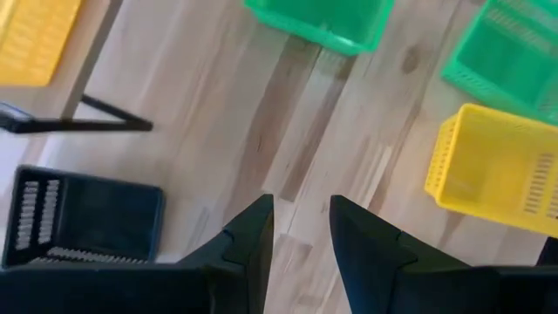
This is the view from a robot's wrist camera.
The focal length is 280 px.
Prompt: For someone behind the camera facing the same way, is the black basket located at (85, 218) on their left-hand side?
A. no B. yes
Response: B. yes

Prompt: If the black basket located at (85, 218) were shoved to the left across the picture, would it head toward the edge or the middle?
A. the edge B. the middle
Response: A. the edge

